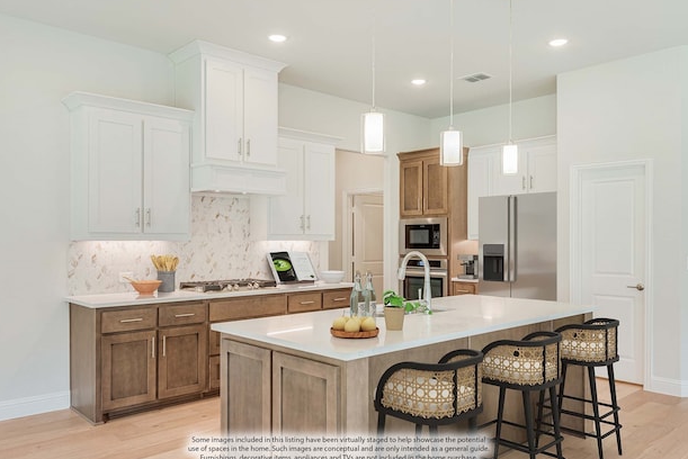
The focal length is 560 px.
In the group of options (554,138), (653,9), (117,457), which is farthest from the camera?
(554,138)

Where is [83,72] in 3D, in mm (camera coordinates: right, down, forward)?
(-2040, -1232, 4362)

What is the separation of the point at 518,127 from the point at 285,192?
9.91 feet

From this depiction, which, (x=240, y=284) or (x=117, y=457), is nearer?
(x=117, y=457)

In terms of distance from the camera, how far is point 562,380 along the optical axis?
317cm

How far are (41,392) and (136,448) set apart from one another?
1195mm

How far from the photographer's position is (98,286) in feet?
14.5

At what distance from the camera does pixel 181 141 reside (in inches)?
181

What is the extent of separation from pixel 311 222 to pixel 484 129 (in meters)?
2.63

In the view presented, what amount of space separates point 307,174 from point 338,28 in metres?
1.70

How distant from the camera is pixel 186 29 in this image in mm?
4241

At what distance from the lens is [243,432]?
285 centimetres

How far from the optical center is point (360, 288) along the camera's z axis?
9.72ft

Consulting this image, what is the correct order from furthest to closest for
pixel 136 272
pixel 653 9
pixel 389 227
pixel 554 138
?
pixel 389 227 → pixel 554 138 → pixel 136 272 → pixel 653 9

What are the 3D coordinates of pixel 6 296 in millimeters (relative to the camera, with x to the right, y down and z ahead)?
(-2419, 480, 3976)

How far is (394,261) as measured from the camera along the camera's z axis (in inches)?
270

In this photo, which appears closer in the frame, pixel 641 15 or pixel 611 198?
pixel 641 15

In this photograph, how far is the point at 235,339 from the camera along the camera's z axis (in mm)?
2903

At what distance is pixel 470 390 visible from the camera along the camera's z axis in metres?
2.47

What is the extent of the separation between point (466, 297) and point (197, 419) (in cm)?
216

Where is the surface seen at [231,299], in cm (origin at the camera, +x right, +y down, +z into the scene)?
(-92, 58, 457)

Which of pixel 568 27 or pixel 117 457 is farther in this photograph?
pixel 568 27

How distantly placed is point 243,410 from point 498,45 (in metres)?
3.50
